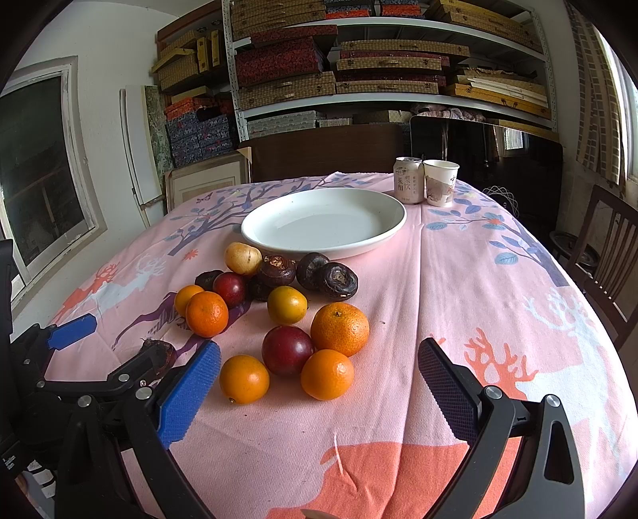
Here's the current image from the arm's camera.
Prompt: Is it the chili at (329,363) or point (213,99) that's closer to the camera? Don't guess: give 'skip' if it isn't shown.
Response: skip

Prompt: How far back from the lens is the pink counter at (499,304)? Measure in meters. No need to be exact. Don't guess: give 'skip' if it isn't shown.
Response: 0.21

Prompt: Point (163,175) or point (494,211), farther from camera?
Response: point (163,175)

Prompt: Point to a paper cup. Don't guess: give 'skip' if it isn't shown.
Response: (440,183)

Prompt: Depth reading at point (410,296)? Measure in meters. No need to be exact.
Response: 0.24

